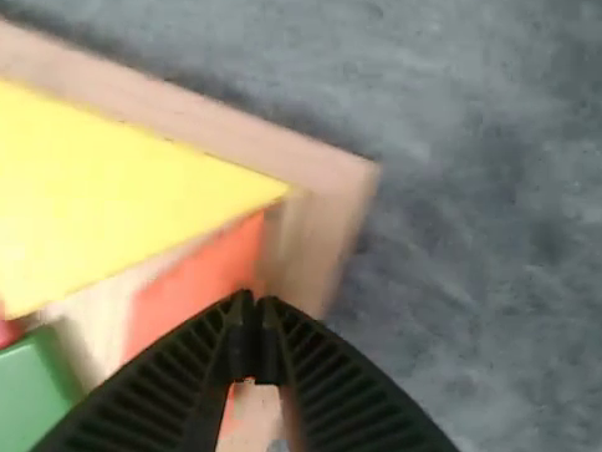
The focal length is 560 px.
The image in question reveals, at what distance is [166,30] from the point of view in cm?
12.3

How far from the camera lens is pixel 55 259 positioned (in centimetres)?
12.6

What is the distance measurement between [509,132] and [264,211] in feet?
0.194

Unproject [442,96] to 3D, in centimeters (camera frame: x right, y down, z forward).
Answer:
(3.2, -2.9, 12.7)

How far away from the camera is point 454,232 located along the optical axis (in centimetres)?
13.3

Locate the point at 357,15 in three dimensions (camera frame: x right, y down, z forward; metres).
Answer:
(0.012, -0.046, 0.124)

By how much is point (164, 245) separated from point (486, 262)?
2.99 inches

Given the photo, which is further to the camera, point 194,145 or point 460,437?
point 460,437

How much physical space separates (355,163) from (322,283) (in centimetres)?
2.9

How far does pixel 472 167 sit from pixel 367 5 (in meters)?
0.044

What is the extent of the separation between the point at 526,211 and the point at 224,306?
74 millimetres

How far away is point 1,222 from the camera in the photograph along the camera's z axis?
0.406 ft

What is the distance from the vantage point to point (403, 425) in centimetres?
8.9

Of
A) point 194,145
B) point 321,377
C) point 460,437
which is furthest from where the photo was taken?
point 460,437

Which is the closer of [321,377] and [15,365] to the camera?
[321,377]

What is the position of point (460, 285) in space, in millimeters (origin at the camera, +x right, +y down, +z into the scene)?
(39, 14, 136)

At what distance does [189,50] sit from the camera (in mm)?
124

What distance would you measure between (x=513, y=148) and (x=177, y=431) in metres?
0.094

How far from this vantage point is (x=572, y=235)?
0.135 metres

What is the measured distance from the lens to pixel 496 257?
5.31 inches

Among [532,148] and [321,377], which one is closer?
[321,377]

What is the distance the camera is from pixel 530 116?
12.9 cm

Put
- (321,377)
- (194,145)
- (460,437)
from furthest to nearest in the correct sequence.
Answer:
(460,437), (194,145), (321,377)
